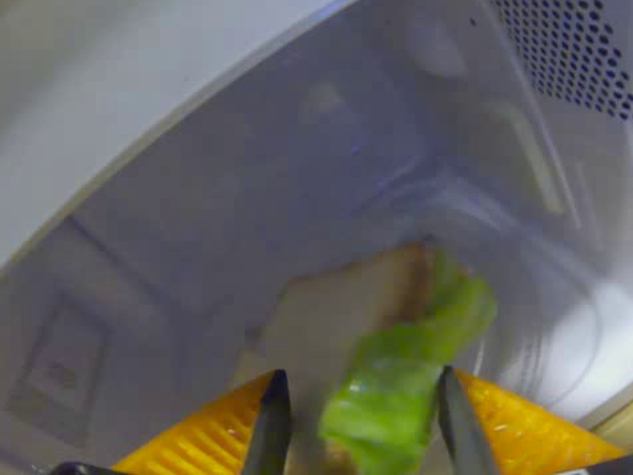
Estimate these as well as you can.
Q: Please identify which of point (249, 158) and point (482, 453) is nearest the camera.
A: Point (482, 453)
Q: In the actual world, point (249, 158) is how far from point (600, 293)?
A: 25.5 cm
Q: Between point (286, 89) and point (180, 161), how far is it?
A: 10.2 cm
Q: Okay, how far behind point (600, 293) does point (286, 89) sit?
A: 14.3 cm
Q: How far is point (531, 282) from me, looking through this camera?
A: 19.9 cm
